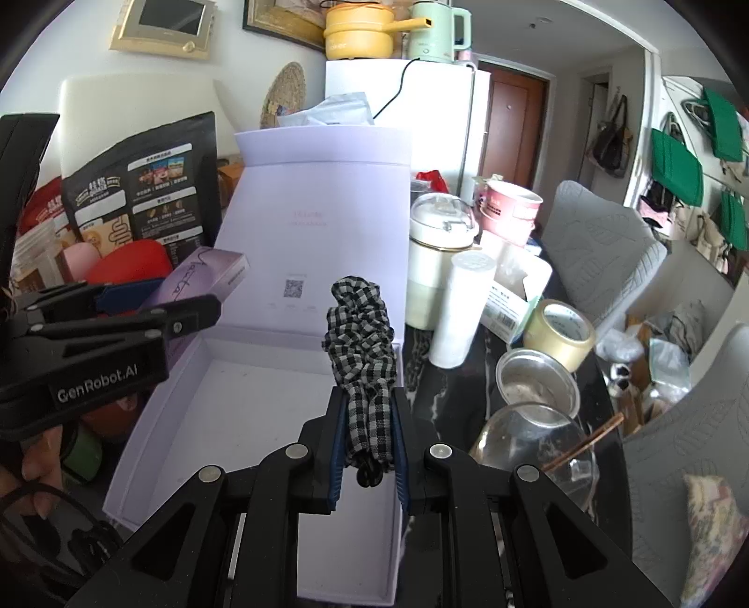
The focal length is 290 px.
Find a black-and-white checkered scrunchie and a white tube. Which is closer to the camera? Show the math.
Black-and-white checkered scrunchie: at (361, 346), depth ≈ 12.4 cm
White tube: at (461, 309), depth ≈ 27.4 cm
Comparison: 12.4 < 27.4
Closer: black-and-white checkered scrunchie
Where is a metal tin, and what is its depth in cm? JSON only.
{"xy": [539, 384], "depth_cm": 28.1}
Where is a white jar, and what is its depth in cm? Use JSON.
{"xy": [436, 262], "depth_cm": 30.0}
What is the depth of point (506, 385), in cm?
27.6
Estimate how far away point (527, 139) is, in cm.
265.7
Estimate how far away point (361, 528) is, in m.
0.185
